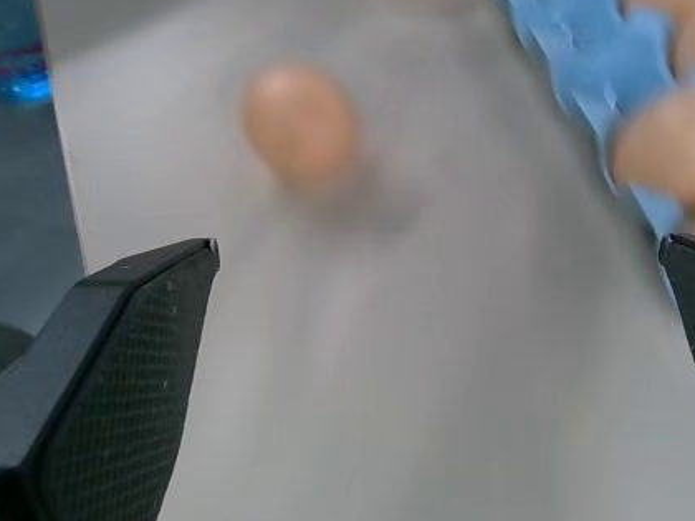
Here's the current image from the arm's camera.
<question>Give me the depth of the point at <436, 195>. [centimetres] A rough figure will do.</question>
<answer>Maybe 24cm.</answer>
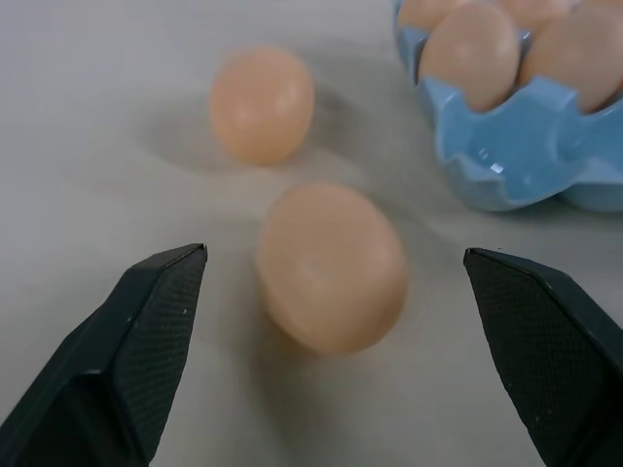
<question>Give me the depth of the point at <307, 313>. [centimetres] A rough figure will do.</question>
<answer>Maybe 10cm.</answer>
